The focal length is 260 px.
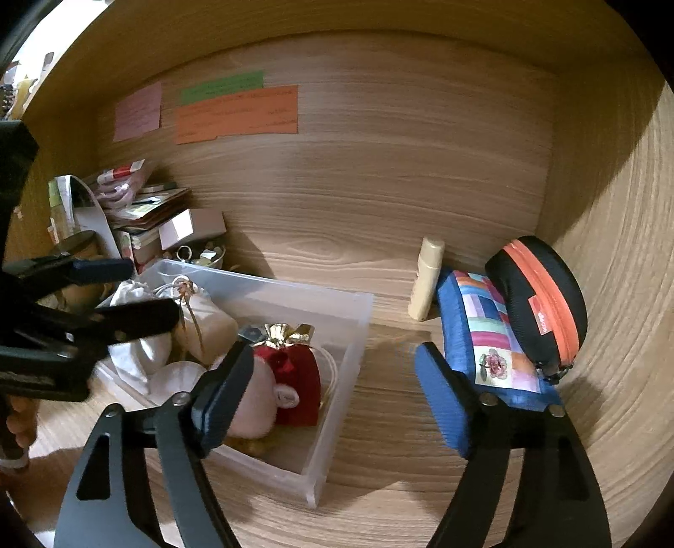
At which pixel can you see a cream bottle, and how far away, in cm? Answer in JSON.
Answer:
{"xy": [428, 283], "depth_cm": 28.0}

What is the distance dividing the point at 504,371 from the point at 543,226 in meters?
0.20

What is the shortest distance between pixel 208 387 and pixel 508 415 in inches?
3.96

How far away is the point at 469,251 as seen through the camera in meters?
0.30

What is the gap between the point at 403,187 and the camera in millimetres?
285

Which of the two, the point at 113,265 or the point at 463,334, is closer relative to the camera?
the point at 113,265

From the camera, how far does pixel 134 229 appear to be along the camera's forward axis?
0.910 feet

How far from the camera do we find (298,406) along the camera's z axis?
175 mm

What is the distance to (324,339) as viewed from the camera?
260mm

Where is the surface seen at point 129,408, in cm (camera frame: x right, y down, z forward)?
(-19.6, 12.3, 17.0)

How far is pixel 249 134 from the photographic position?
0.939 ft

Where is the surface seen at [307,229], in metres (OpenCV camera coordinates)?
(-0.034, -0.067, 0.337)

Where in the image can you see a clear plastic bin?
[358,333]

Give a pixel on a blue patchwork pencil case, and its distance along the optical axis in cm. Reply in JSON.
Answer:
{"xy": [489, 333], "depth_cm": 19.4}

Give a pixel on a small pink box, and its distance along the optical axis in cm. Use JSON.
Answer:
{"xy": [190, 228], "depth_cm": 28.7}

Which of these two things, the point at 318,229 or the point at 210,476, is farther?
the point at 318,229

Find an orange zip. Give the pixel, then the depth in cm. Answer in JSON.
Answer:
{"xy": [544, 295], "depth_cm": 16.2}

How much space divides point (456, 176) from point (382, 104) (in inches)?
4.63

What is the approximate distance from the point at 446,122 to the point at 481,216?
120 millimetres

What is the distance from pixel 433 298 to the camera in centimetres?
30.3

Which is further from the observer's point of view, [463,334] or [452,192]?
[452,192]

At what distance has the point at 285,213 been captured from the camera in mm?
332
